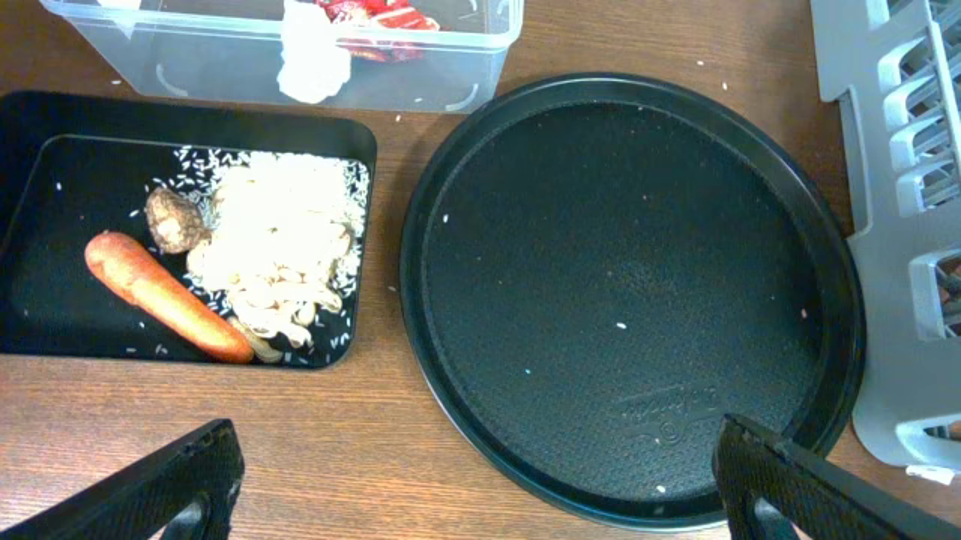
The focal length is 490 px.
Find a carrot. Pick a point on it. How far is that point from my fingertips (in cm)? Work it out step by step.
Where the fingertips would meet: at (476, 443), depth: about 9.5 cm
Carrot: at (122, 263), depth: about 31.4 cm
Ahead = object depth - fingertip depth = 31.4 - 9.5 = 21.9 cm
Right of the fingertips: about -23.3 cm
Down from the fingertips: about -3.9 cm
Distance = sqrt(ahead^2 + right^2 + down^2) = sqrt(21.9^2 + (-23.3)^2 + (-3.9)^2) = 32.2 cm
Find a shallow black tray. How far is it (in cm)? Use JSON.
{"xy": [632, 291], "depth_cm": 38.3}
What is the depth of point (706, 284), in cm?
39.2
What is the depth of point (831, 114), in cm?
47.0
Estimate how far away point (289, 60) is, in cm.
34.8
